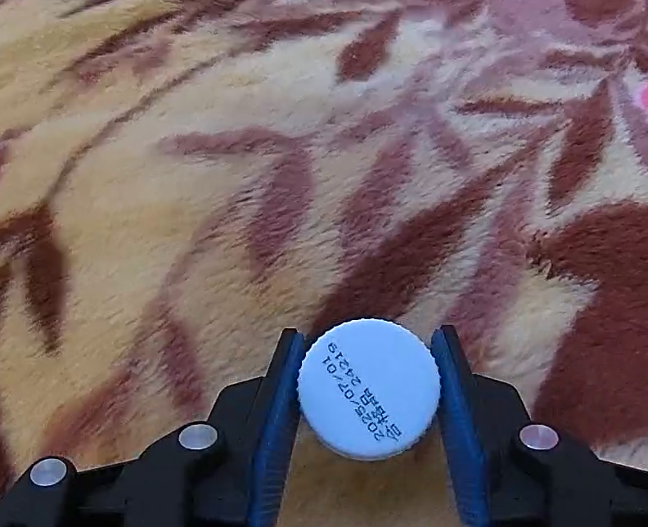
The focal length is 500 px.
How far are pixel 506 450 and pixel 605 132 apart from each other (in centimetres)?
14.4

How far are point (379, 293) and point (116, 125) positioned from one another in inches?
4.97

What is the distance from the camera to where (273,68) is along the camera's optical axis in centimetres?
19.8

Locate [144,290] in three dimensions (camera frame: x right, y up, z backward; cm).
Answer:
(-5.5, -0.9, -14.8)

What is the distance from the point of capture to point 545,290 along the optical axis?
140 millimetres

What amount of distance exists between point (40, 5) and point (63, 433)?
266mm

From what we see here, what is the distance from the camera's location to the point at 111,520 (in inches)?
2.77

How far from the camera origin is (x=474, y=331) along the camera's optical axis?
0.448ft

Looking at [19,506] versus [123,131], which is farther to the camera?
[123,131]

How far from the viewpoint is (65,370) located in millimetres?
135

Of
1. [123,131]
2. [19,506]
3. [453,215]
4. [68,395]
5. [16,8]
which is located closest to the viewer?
[19,506]

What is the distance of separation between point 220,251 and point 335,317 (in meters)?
0.042

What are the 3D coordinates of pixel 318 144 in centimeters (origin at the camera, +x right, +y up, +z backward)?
(-0.2, 4.1, -17.3)

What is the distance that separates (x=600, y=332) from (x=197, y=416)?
11.8 centimetres

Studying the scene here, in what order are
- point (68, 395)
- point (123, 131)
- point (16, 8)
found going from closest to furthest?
1. point (68, 395)
2. point (123, 131)
3. point (16, 8)

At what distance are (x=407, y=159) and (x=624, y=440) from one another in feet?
0.372

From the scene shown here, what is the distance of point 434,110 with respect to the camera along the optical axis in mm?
178

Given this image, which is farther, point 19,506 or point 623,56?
point 623,56

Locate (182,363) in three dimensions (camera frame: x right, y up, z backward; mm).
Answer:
(-40, -28, -137)

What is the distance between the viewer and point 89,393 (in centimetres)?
13.2

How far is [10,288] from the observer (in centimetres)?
14.9

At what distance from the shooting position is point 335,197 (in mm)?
160

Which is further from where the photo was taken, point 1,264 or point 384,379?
point 1,264
